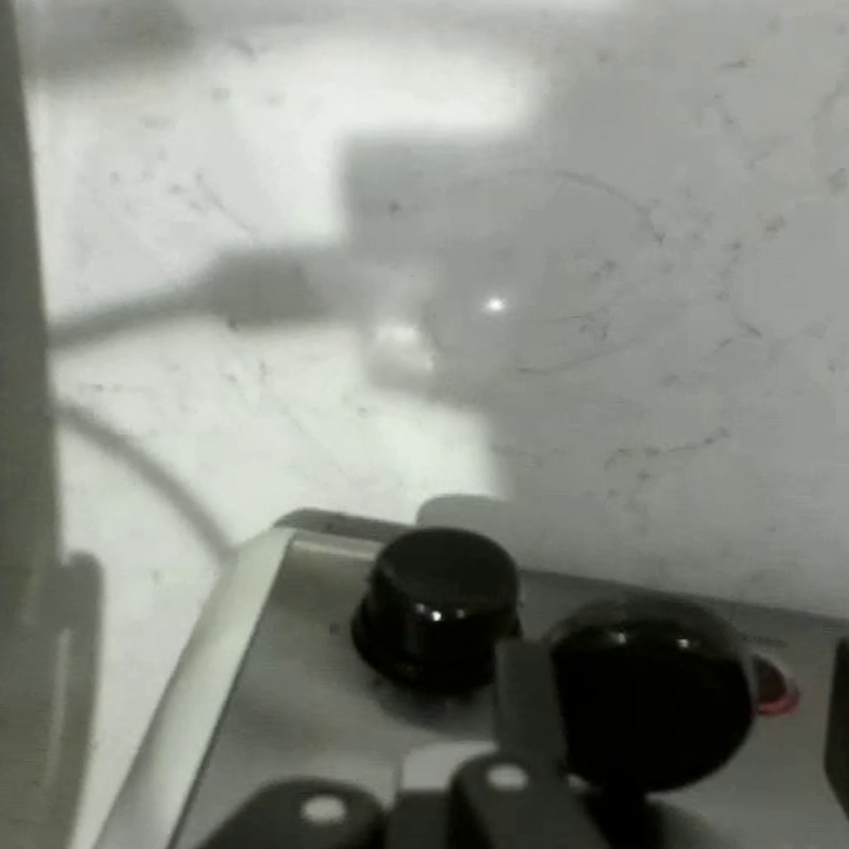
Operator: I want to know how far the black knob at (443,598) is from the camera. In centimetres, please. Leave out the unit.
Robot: 19.9
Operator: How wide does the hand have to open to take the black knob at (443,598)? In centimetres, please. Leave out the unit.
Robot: 2.6
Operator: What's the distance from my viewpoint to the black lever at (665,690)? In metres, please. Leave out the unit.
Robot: 0.164
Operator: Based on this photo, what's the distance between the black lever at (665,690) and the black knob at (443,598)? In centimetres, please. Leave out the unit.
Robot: 4.8
